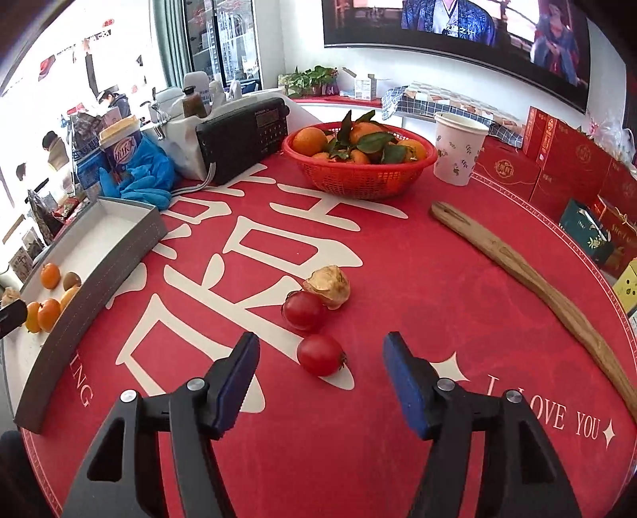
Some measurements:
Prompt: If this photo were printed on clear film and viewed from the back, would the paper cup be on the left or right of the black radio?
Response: Left

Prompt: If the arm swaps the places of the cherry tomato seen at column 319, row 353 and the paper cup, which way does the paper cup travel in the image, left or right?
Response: Left

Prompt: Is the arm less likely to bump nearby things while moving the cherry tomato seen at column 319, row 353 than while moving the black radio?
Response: Yes

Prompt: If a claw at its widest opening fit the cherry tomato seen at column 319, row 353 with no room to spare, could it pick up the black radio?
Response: No

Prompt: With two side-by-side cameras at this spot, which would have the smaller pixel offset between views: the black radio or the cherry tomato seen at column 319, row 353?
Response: The black radio

